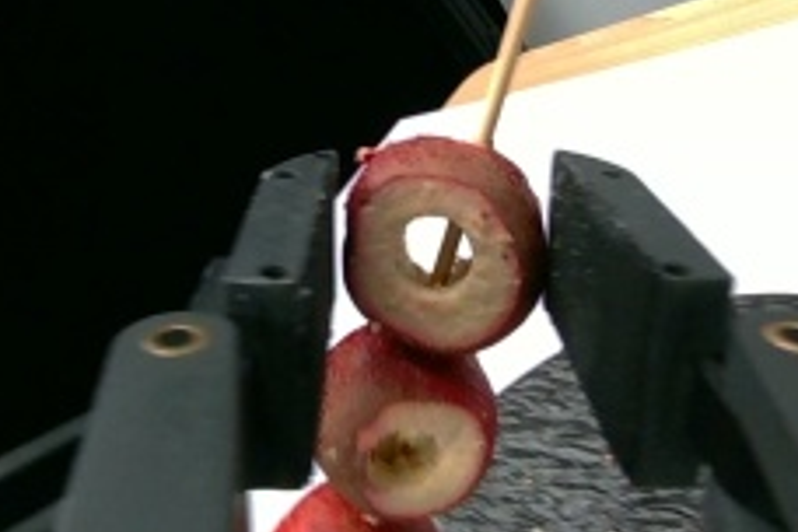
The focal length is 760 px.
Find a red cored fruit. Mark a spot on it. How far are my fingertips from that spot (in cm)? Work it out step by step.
Where the fingertips would meet: at (440, 211), depth ~ 11.2 cm
Red cored fruit: at (428, 176), depth ~ 8.5 cm
Forward = object depth - fingertip depth = 8.5 - 11.2 = -2.7 cm
Right of the fingertips ~ -0.3 cm
Down from the fingertips ~ -0.5 cm
Straight-line distance = sqrt(forward**2 + right**2 + down**2) = sqrt((-2.7)**2 + (-0.3)**2 + (-0.5)**2) = 2.8 cm
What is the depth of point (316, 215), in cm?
8.5
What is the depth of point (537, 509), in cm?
23.4
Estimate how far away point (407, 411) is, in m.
0.109
